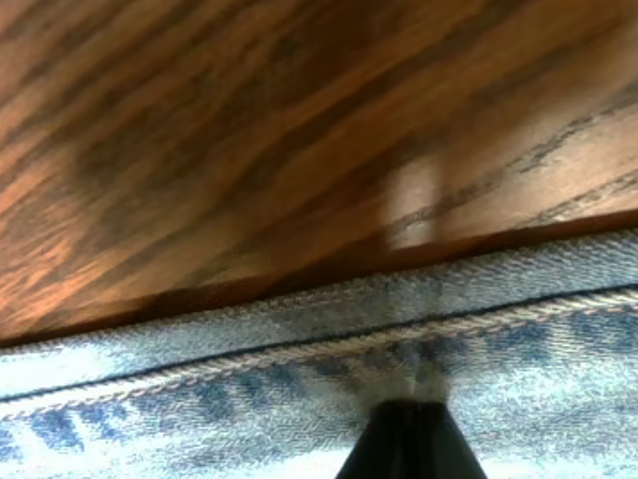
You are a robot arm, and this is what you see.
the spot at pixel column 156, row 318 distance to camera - 3.5 inches
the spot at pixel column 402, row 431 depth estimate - 3.1 inches
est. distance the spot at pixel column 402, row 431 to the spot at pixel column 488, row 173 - 1.5 inches
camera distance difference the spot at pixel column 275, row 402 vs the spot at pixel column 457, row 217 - 0.9 inches
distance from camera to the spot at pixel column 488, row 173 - 2.5 inches
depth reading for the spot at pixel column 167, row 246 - 3.1 inches
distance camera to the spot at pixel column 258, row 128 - 2.6 inches
